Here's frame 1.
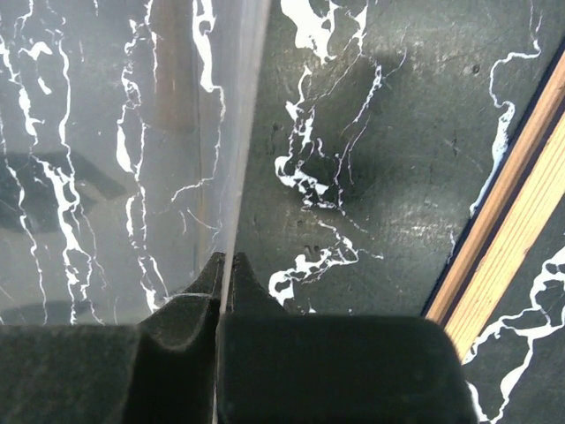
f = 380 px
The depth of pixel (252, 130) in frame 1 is 20.4 centimeters.
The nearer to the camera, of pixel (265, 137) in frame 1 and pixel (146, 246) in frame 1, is pixel (265, 137) in frame 1.
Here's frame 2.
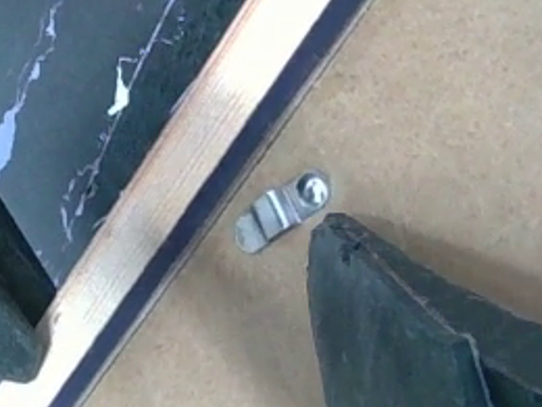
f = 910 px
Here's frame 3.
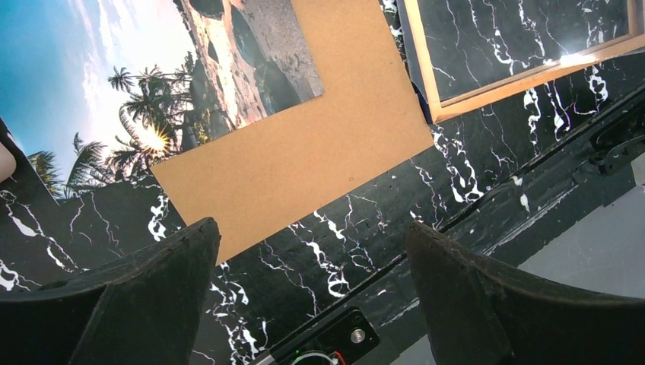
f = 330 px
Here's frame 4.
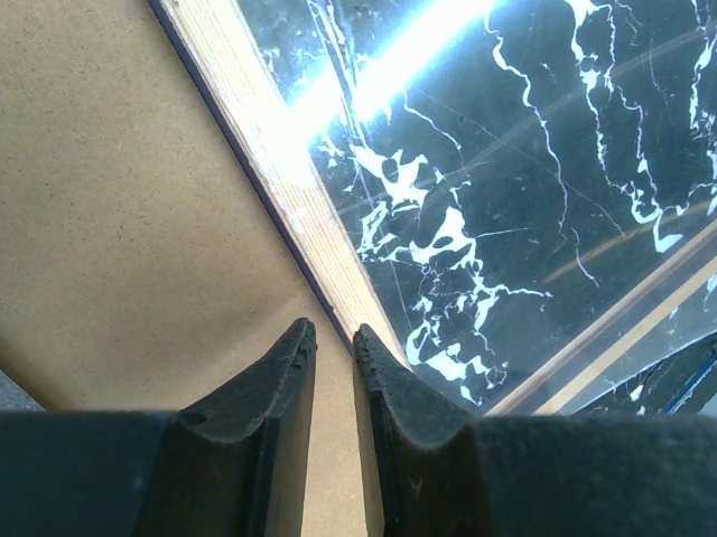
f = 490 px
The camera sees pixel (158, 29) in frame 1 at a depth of 19.7 centimeters.
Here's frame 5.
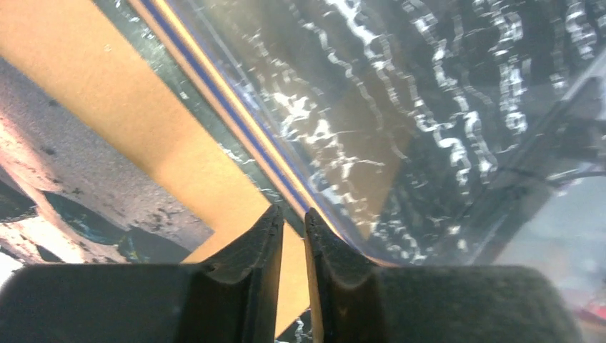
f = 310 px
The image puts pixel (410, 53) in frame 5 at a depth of 32.3 centimeters.
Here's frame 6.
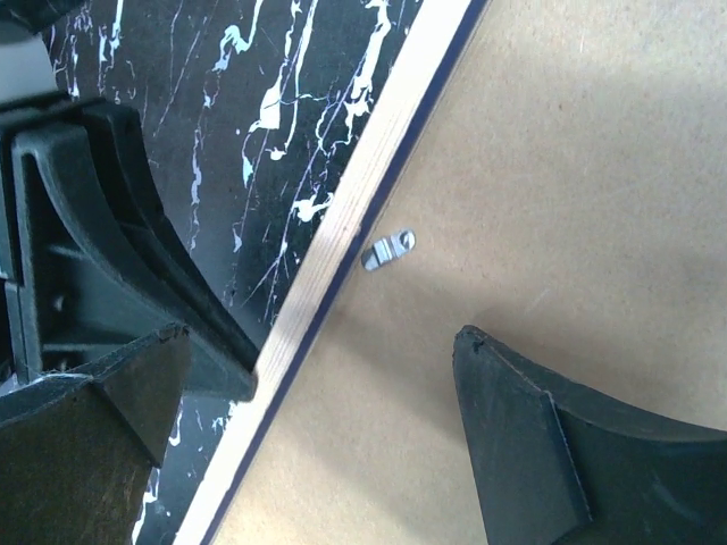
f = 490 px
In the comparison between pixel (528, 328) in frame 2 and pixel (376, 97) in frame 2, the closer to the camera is pixel (528, 328) in frame 2.
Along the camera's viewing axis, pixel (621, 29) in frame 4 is 20.5 centimeters out.
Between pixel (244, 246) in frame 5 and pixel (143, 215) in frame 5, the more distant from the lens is pixel (143, 215) in frame 5.
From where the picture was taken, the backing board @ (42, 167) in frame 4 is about 11.8 centimeters away.
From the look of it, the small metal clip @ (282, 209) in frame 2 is 16.6 centimeters from the camera.
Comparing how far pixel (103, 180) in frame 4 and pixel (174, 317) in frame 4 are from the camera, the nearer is pixel (103, 180) in frame 4.
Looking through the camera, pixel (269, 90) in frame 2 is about 16.9 centimeters away.
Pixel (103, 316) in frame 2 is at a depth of 19.3 centimeters.
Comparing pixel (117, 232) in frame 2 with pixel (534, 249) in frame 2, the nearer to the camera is pixel (534, 249) in frame 2.
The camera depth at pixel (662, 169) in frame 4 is 26.1 centimeters.
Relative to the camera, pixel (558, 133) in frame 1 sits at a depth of 17.5 centimeters.
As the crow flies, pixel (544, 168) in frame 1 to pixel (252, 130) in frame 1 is 13.7 centimeters.
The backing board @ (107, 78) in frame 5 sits 21.9 centimeters from the camera.
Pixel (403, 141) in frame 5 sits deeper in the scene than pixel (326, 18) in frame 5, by 7.2 centimeters.
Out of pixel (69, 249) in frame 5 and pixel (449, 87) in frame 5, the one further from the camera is pixel (449, 87) in frame 5.
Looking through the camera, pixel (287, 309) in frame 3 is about 41.3 centimeters away.
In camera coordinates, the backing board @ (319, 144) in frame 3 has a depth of 37.6 centimeters.
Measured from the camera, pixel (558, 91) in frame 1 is 17.0 centimeters away.
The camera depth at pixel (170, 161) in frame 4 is 13.3 centimeters.
